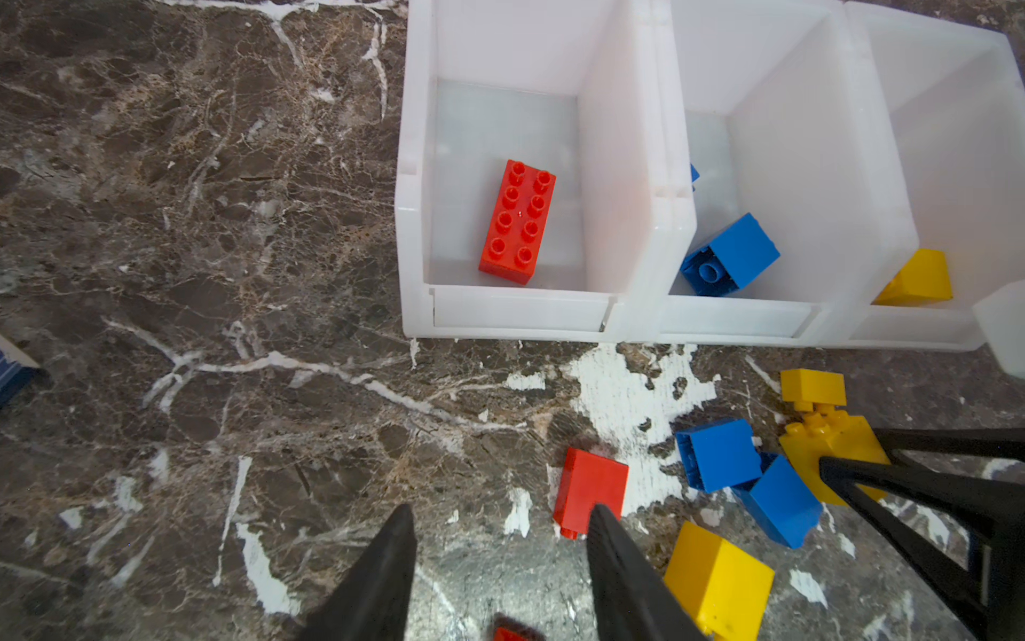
To reach the blue brick seen at x=717, y=450, which way would the red lego seen at x=518, y=219 need to slide across the image, right or left?
right
Toward the red lego seen at x=518, y=219 in the image: is the blue brick seen at x=717, y=450 moved up or down?
up
Check this for me: is the blue brick seen at x=717, y=450 wider than 3 centimetres? True or false?
True
I'm curious, is the red lego seen at x=518, y=219 narrower than 1.4 centimetres? True or false?
False
